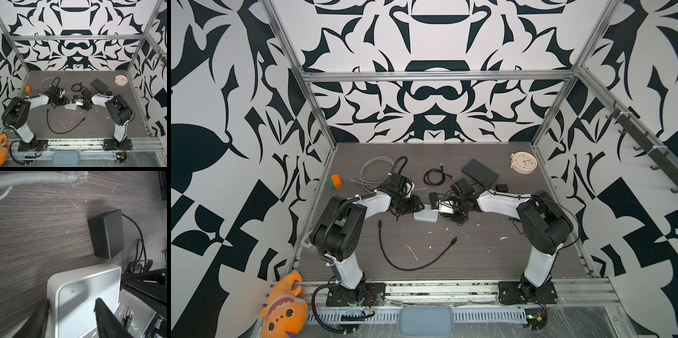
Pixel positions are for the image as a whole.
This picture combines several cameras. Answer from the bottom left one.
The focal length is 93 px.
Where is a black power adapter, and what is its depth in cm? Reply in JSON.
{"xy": [106, 234], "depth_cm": 10.3}
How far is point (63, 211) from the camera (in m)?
0.098
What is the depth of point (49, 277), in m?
0.099
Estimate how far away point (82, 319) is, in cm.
10.2
